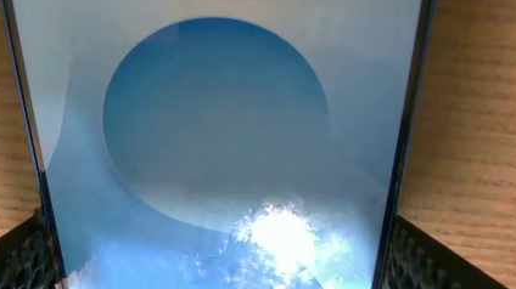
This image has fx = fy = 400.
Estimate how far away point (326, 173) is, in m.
0.079
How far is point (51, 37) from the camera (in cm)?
7.0
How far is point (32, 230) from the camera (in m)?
0.083
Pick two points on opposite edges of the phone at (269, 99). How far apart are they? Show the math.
Physical size: about 7.5 cm
Edges: (22, 99), (414, 99)
Apparent size = 414 - 22 = 392 px
